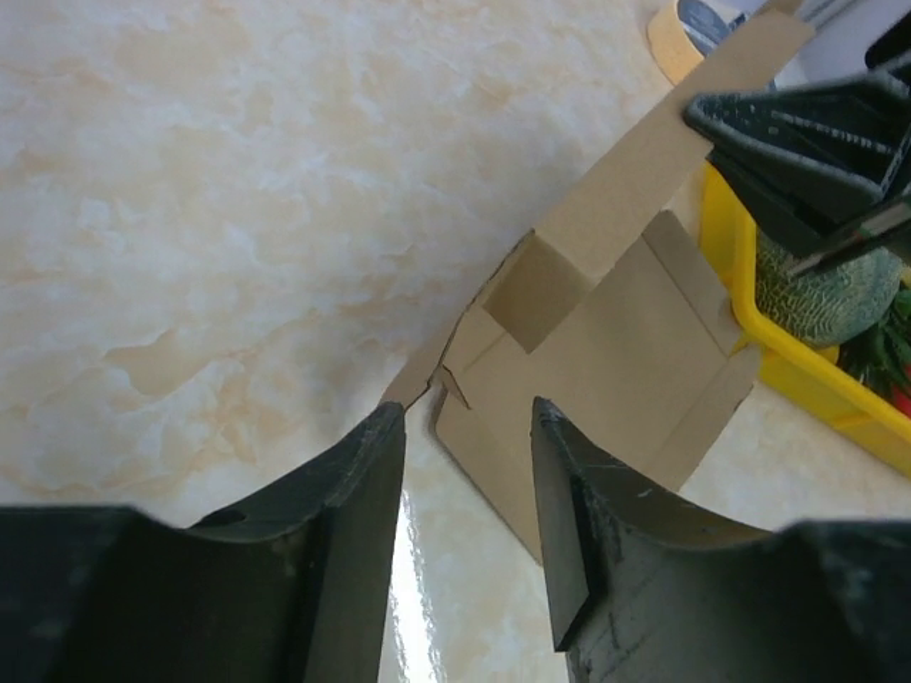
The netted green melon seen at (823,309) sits 368 mm from the gripper's fingertips.
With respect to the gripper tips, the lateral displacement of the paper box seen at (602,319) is 93 mm to the right.
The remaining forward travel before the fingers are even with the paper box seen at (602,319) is 175 mm.
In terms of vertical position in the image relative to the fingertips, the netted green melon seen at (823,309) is further up.
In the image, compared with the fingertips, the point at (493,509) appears lower.
